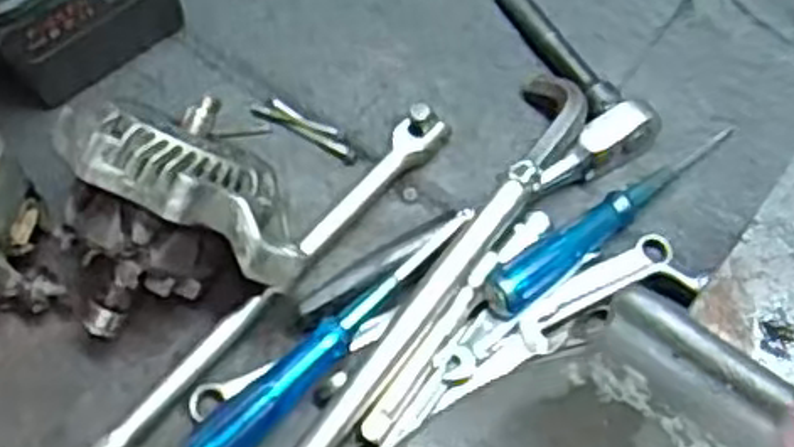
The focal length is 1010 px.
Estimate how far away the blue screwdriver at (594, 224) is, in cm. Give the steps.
Opposite edges: (490, 312), (729, 128)
Physical size parallel to the image plane ≈ 18.2 cm
Size in pixels = √((729 - 490)² + (312 - 128)²) = 302 px
Distance = focal length · physical size / size in pixels = 1010 · 18.2 / 302 = 60.9 cm
